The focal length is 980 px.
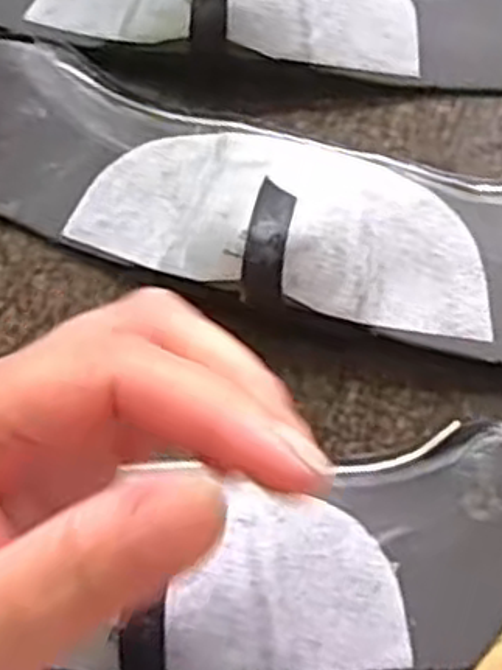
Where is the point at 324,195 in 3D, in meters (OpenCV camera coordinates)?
(0.026, -0.049, 0.343)

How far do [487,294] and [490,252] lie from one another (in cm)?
1.6

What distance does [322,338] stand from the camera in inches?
14.03

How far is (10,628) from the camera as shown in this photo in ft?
0.611

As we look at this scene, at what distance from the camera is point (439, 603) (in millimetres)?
330

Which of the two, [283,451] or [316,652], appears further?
[316,652]

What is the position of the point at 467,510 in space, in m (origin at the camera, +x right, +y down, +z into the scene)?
(0.073, 0.059, 0.335)

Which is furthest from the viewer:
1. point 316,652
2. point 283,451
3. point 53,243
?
point 53,243

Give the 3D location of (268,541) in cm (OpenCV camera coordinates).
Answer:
(0.6, 6.5, 32.0)

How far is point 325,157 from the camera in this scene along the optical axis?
1.161ft

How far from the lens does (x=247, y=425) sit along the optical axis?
190mm

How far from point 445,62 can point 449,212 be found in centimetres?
6.6

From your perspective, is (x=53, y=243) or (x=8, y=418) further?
(x=53, y=243)

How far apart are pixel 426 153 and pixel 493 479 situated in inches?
4.89

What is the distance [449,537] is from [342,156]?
5.45 inches

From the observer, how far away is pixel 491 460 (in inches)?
13.29

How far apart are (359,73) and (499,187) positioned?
0.230ft

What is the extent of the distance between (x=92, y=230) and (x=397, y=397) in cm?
12.8

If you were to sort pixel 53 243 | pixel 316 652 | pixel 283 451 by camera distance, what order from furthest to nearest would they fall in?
pixel 53 243, pixel 316 652, pixel 283 451

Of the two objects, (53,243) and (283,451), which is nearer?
(283,451)

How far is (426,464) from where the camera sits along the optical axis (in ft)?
1.112

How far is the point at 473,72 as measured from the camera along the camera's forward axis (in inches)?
14.67

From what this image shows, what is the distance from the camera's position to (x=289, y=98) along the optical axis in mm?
378
